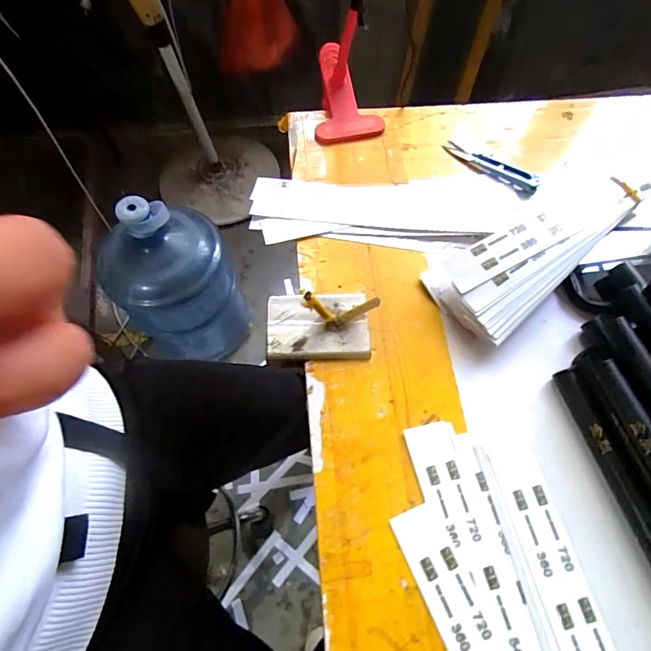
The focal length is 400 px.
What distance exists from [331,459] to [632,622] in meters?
0.203

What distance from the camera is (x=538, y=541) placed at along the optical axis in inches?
10.18

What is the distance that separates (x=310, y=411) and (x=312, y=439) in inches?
0.80

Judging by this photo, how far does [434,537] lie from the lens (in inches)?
10.24

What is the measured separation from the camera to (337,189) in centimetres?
38.8

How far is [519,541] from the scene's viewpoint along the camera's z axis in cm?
26.0

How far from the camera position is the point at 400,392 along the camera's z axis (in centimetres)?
30.4

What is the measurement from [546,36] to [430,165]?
1.451 m

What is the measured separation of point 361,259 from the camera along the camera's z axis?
362 mm

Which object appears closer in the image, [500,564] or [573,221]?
[500,564]

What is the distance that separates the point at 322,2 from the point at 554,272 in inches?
50.92

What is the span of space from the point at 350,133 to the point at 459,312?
0.231 m

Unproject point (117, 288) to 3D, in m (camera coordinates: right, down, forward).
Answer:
(-0.401, -0.072, 0.776)

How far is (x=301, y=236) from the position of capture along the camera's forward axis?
14.56 inches

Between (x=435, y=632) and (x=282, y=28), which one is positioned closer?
(x=435, y=632)

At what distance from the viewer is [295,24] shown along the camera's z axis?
1.305 meters

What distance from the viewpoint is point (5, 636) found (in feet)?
0.816

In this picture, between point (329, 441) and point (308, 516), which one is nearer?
point (329, 441)

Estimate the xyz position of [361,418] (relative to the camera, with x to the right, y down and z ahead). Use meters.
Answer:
(0.026, 0.068, 0.295)

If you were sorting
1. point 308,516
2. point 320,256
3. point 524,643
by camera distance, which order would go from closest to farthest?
point 524,643
point 320,256
point 308,516

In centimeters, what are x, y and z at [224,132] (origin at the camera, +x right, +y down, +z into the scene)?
(-36.4, -69.7, 145.6)

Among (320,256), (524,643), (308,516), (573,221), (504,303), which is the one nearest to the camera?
(524,643)

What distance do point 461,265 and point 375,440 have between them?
15.5cm
